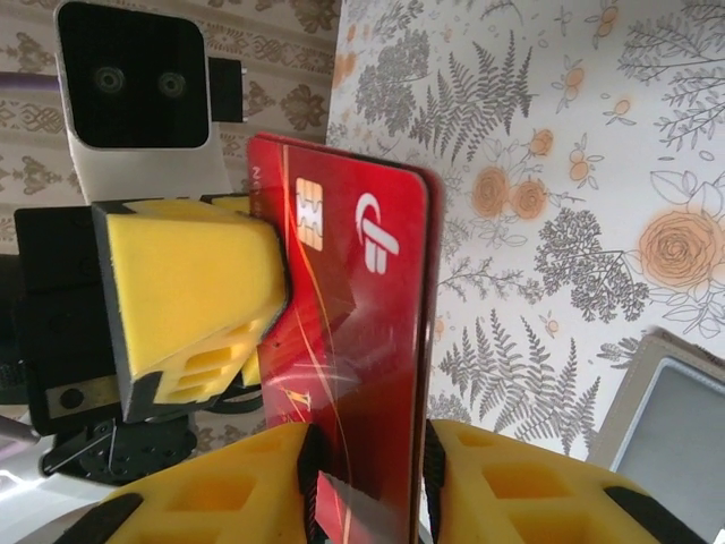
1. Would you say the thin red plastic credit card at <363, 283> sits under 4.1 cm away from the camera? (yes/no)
No.
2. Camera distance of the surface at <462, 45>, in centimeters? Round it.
38 cm.
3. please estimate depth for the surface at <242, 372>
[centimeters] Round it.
13 cm.
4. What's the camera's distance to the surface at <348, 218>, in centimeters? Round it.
7 cm.
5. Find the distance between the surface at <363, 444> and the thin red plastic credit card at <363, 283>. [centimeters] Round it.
3 cm.
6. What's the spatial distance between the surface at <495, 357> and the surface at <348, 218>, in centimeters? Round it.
30 cm.
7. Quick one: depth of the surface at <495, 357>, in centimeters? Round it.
34 cm.
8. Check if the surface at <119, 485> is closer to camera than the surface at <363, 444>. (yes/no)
No.
